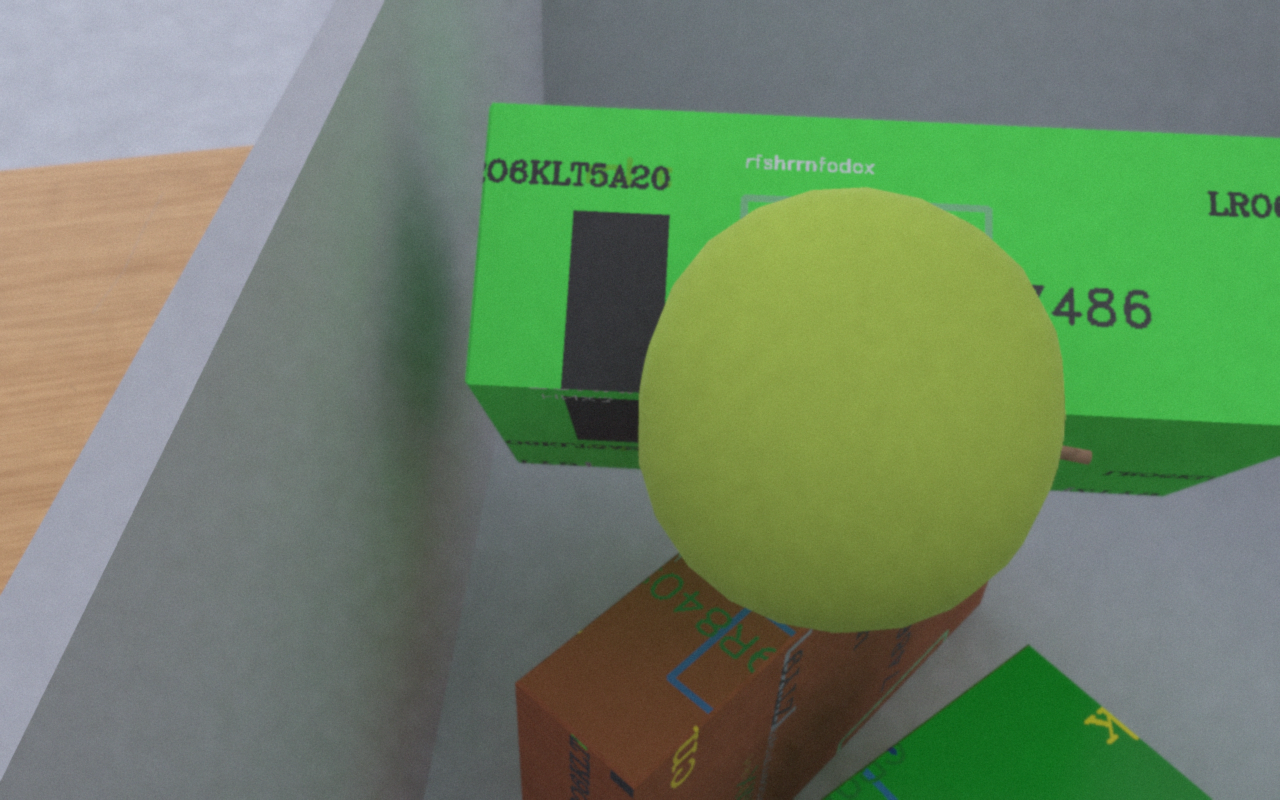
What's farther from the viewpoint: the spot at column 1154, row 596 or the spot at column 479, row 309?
spot at column 1154, row 596
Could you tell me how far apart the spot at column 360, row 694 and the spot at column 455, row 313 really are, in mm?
128
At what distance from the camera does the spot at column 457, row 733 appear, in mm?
368
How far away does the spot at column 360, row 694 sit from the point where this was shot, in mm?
264
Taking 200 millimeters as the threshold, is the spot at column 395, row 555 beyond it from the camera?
Yes.
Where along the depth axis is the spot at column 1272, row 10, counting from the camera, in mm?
510
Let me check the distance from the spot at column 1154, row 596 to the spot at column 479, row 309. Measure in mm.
282
